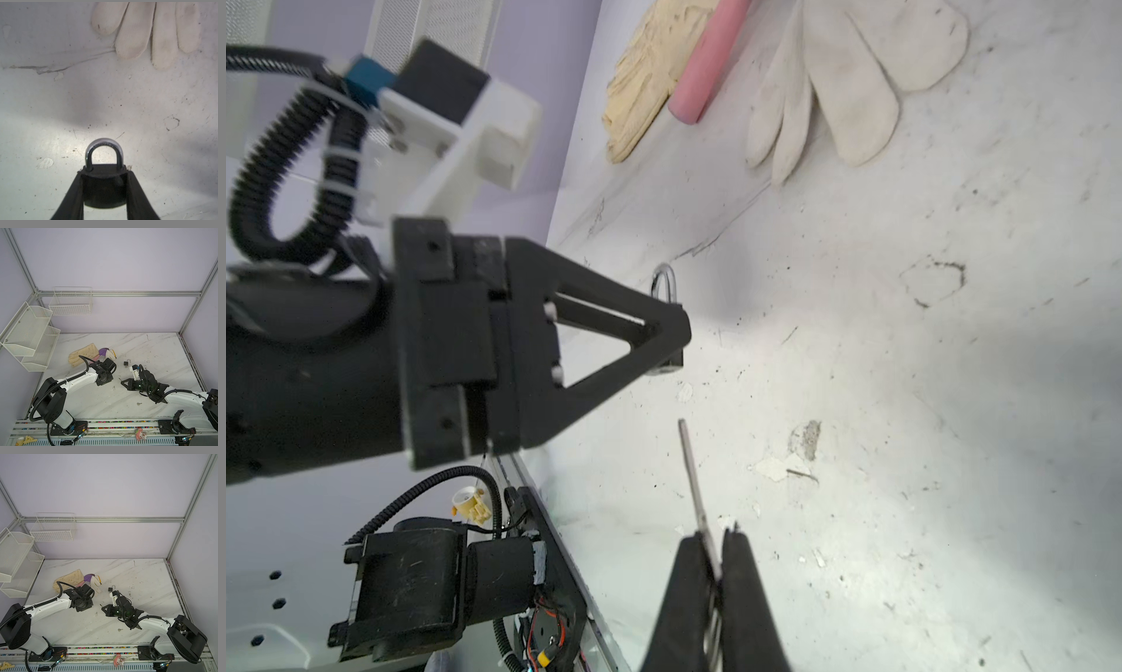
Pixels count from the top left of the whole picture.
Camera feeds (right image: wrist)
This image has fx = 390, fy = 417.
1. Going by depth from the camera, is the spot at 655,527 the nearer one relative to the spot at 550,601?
yes
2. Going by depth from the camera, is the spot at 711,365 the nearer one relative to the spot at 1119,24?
no
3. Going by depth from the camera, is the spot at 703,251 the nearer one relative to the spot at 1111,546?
no
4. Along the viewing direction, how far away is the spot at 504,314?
Roughly 13.3 cm from the viewpoint.
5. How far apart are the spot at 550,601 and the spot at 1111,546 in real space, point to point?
I get 38.2 cm.
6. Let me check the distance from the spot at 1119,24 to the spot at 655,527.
Best guess: 31.3 cm.
